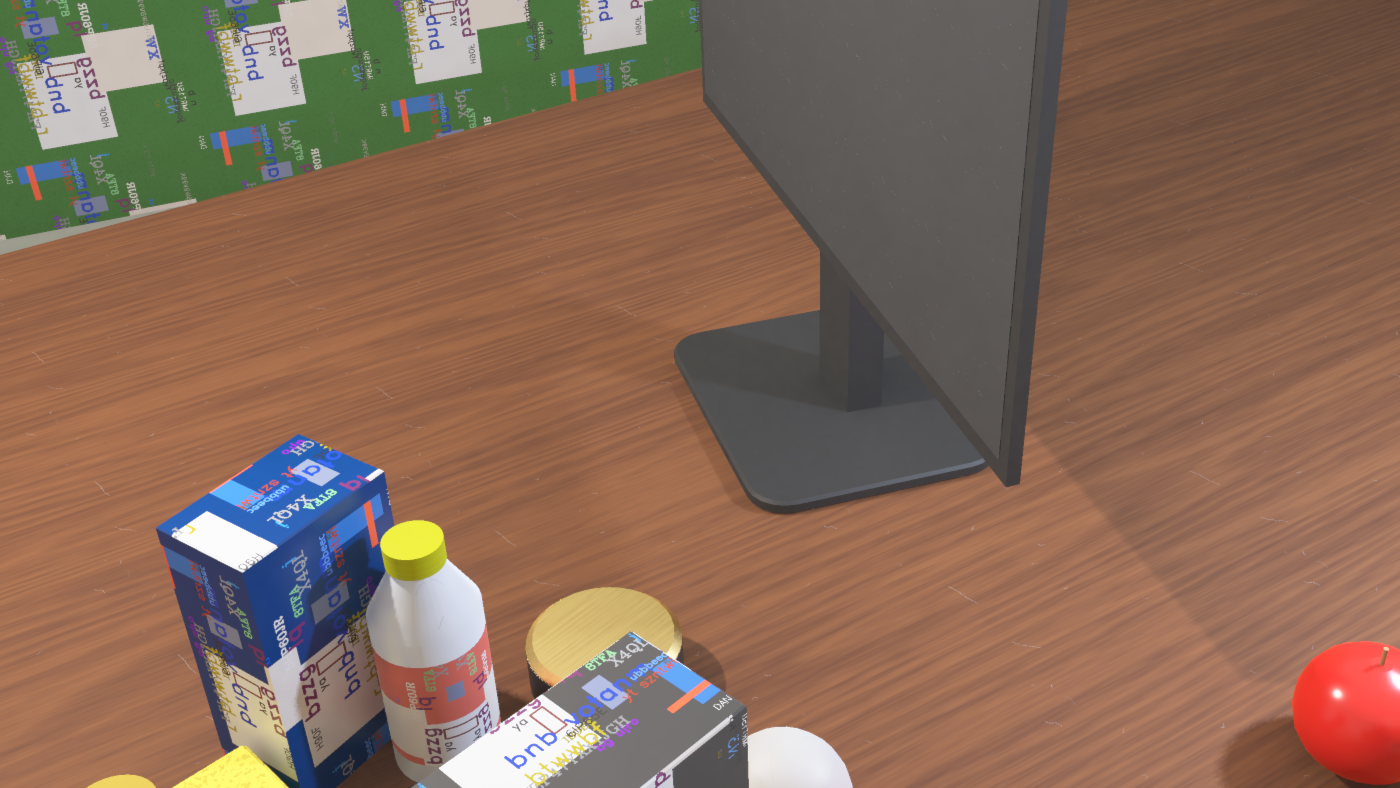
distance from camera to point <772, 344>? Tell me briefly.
I'd say 1.108 m.
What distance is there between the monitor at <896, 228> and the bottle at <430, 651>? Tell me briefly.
They're about 0.346 m apart.
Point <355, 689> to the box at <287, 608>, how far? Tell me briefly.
Approximately 0.080 m.
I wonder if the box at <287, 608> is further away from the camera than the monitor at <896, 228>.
no
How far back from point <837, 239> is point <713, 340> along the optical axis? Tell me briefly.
Roughly 0.163 m farther from the camera.
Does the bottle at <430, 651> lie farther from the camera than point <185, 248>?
no
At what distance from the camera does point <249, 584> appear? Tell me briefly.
Estimated at 0.685 m.
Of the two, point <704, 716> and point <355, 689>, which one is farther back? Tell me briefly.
Point <355, 689> is deeper.
